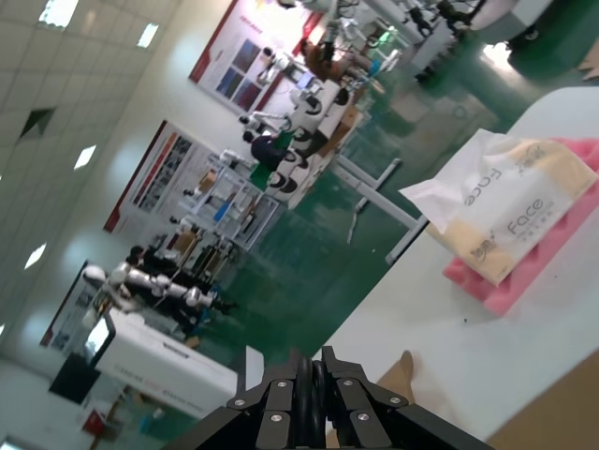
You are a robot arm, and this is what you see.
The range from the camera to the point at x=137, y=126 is 645.4 cm.
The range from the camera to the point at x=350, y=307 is 249.5 cm.
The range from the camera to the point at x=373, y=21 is 428.4 cm.
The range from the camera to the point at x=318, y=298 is 300.6 cm.
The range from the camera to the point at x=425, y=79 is 349.3 cm.
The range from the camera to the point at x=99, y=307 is 249.4 cm.
